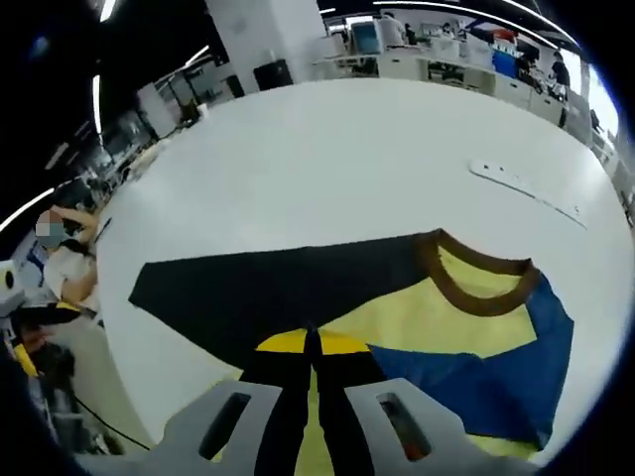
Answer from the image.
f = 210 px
Along the camera's viewing axis, pixel (266,186) is 33.0cm out.
Pixel (411,108) is at a depth of 39.8cm.
Between pixel (326,347) and pixel (396,362), the one that lies farther from the camera is pixel (396,362).
